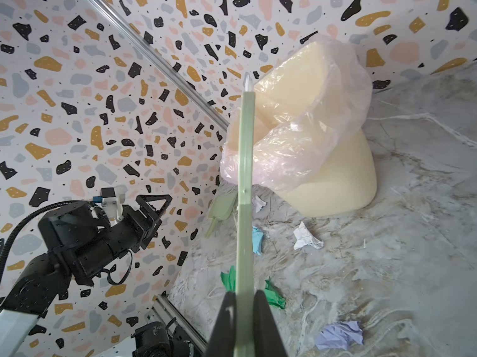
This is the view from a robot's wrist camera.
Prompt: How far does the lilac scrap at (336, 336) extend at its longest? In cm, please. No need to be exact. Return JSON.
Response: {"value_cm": 8}

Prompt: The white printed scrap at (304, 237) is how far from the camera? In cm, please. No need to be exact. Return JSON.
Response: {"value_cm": 47}

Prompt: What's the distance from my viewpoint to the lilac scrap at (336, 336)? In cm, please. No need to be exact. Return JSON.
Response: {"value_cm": 36}

